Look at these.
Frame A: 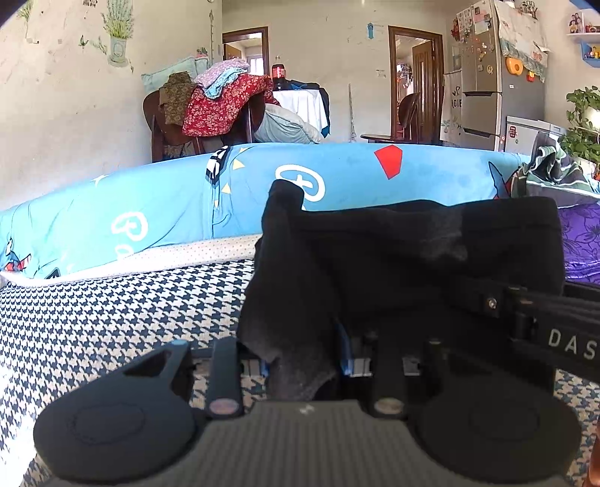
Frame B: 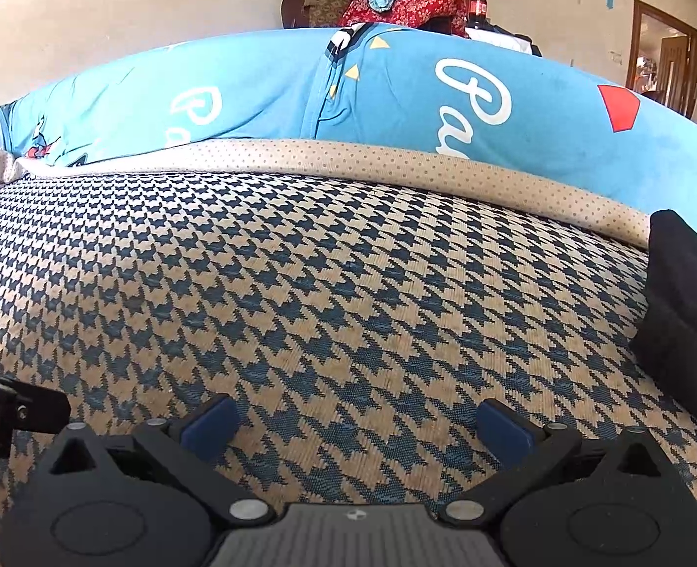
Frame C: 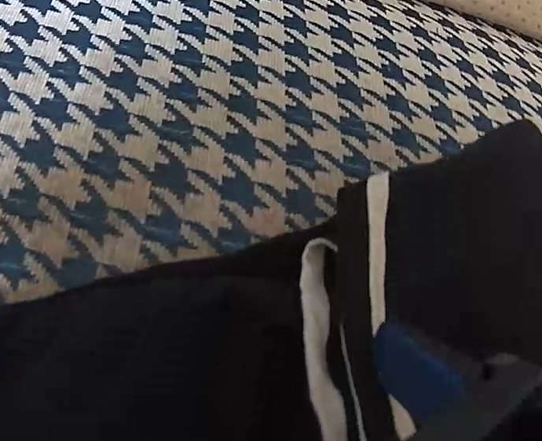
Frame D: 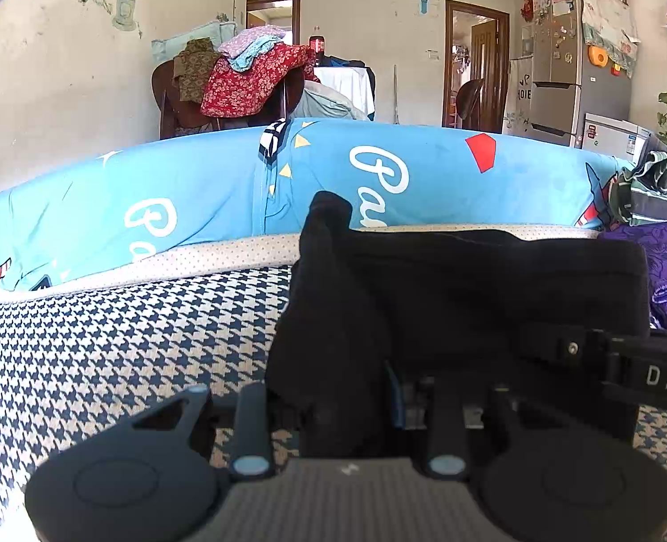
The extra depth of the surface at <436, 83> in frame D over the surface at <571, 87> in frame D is 198 centimetres.
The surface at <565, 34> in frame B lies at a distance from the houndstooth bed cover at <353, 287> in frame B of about 421 centimetres.
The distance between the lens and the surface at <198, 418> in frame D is 8 centimetres.
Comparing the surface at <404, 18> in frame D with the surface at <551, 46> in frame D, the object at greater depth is the surface at <404, 18> in frame D.
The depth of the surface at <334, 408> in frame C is 16 centimetres.
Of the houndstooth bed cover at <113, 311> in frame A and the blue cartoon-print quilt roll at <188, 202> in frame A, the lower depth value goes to the houndstooth bed cover.
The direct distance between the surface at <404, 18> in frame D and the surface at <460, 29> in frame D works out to 106 centimetres.
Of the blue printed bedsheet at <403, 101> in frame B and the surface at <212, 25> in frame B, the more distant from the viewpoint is the surface at <212, 25> in frame B.
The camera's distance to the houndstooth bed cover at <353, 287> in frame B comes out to 22 centimetres.
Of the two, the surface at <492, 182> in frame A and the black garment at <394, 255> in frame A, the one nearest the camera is the black garment at <394, 255> in frame A.
